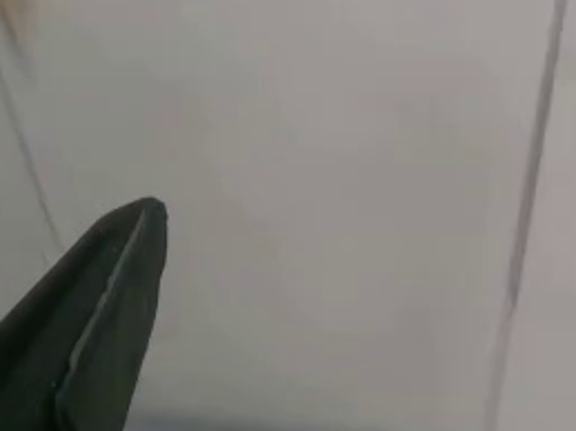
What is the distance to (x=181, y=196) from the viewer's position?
25.16 inches

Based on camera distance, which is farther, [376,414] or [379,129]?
[376,414]

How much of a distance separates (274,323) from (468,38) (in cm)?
36.8

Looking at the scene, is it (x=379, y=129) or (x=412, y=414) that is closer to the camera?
(x=379, y=129)

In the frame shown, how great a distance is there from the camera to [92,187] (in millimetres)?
650

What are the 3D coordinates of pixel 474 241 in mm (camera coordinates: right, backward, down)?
(165, -627, 23)

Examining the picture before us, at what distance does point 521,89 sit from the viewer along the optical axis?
52.0 cm

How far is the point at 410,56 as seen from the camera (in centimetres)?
52.0

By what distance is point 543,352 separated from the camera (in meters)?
0.718

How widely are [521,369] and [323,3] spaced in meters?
0.449

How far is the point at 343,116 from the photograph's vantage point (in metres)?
0.564

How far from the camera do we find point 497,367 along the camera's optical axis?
74.8cm

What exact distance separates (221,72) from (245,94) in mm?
25

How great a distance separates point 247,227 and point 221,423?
31.6 cm

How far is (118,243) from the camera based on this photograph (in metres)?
0.120

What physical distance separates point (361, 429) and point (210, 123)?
16.87 inches

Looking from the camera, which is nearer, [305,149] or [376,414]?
[305,149]

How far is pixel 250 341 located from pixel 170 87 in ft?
1.003

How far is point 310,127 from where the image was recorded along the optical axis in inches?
22.67

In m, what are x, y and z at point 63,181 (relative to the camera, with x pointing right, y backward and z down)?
(-0.185, -0.649, -0.028)

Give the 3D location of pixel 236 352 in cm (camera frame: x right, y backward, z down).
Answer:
(-5.1, -79.0, 14.6)
